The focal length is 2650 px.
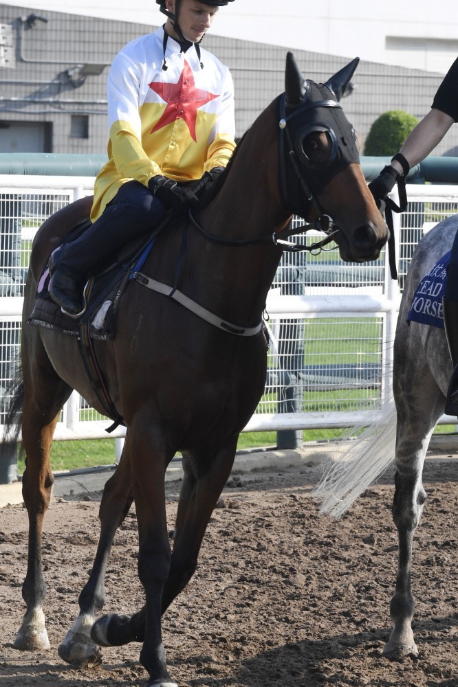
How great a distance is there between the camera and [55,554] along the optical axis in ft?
44.4

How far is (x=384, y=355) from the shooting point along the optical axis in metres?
18.4

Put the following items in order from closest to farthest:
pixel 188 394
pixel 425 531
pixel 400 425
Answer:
pixel 188 394, pixel 400 425, pixel 425 531

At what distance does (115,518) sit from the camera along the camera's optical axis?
1085 centimetres

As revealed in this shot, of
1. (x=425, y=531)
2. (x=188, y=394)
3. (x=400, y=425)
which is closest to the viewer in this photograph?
(x=188, y=394)

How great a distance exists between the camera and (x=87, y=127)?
192ft

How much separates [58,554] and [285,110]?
204 inches

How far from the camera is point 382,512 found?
15.5 metres

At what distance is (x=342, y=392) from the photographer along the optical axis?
1846 centimetres

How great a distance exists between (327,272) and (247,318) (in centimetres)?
898

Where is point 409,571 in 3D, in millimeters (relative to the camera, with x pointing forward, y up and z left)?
(10912, -940, -742)

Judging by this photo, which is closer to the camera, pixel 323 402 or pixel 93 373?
pixel 93 373

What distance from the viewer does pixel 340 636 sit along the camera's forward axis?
1104cm

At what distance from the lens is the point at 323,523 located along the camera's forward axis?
1489cm

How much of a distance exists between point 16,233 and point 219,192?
6575 mm

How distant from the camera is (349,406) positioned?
1849 centimetres

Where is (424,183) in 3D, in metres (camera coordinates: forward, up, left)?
(20.46, 1.24, -1.51)

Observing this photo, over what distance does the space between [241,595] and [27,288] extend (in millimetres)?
1721

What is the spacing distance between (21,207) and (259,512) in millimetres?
2332

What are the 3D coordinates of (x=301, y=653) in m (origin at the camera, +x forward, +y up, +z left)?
(10.52, -1.23, -0.29)

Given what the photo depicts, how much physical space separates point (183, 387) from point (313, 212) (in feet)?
3.10

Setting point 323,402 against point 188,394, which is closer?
point 188,394
